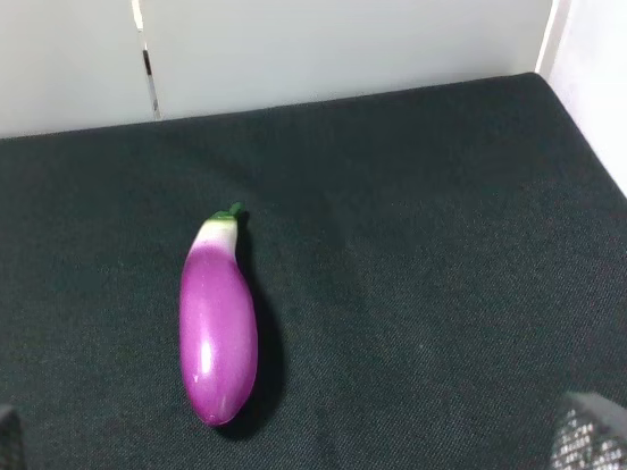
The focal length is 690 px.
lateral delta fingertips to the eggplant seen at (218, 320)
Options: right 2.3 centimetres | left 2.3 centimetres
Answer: left 2.3 centimetres
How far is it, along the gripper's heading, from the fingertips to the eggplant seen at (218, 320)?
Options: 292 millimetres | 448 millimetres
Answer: 292 millimetres
